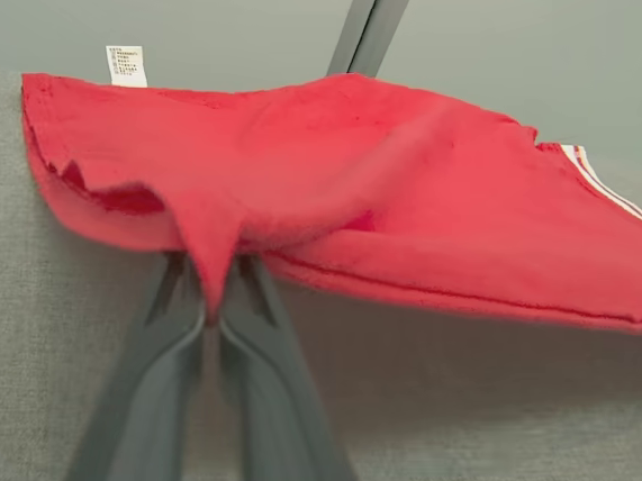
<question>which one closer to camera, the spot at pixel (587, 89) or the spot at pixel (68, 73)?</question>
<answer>the spot at pixel (68, 73)</answer>
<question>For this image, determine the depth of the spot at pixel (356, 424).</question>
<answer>around 0.218 meters</answer>
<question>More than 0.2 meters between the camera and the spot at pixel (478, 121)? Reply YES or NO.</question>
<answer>YES</answer>
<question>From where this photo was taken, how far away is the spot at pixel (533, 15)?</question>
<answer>around 0.845 meters</answer>
